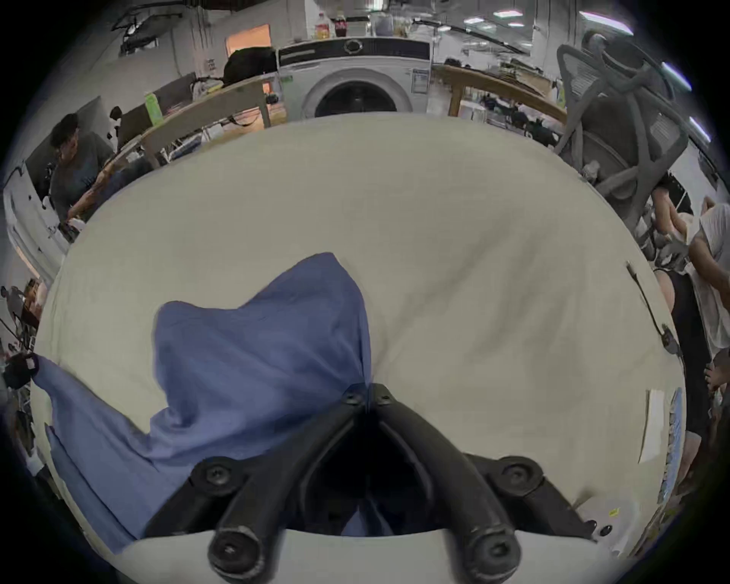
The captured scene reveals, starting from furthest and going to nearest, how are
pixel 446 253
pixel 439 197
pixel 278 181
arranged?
pixel 278 181, pixel 439 197, pixel 446 253

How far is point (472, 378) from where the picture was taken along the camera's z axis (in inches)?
4.36

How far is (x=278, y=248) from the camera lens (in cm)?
17.0

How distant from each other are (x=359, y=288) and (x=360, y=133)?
14.21 inches

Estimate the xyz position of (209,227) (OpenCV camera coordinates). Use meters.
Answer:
(-0.176, -0.073, 0.197)

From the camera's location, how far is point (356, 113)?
18.37 inches

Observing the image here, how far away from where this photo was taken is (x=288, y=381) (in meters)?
0.10

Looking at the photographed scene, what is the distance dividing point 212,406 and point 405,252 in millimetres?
168

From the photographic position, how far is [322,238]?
0.17 m

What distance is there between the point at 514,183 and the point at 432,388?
0.30m

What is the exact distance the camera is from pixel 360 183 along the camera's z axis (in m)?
0.22

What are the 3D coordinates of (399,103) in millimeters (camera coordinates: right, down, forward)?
(139, -763, 645)

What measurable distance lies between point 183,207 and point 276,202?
18.4 cm

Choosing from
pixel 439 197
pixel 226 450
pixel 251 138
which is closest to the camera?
pixel 226 450

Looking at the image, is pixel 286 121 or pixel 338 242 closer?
pixel 338 242

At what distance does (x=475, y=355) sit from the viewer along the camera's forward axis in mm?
118

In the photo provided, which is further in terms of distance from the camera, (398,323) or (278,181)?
(278,181)

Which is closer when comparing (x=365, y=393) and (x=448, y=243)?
(x=365, y=393)

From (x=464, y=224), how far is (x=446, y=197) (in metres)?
0.04

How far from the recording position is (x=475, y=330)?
12.6 cm

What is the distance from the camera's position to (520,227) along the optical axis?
18.2 centimetres

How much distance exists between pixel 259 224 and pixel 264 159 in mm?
198

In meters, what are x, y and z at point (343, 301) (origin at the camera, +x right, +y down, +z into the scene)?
(-0.012, 0.005, 0.124)
